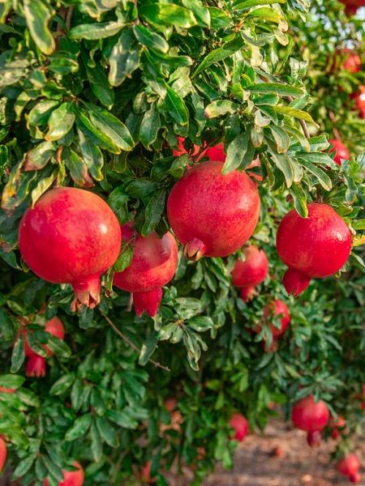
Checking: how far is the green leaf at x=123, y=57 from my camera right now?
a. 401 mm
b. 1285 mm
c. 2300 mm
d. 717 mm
d.
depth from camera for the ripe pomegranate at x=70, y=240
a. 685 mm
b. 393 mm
a.
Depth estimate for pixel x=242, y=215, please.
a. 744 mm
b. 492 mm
a.
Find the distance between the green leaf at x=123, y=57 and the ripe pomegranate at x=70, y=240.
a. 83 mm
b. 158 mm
b.
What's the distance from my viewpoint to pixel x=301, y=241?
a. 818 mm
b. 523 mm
a.
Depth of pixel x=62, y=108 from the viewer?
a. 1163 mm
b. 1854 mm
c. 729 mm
c.
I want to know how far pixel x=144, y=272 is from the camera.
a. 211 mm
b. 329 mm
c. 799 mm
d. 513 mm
c.
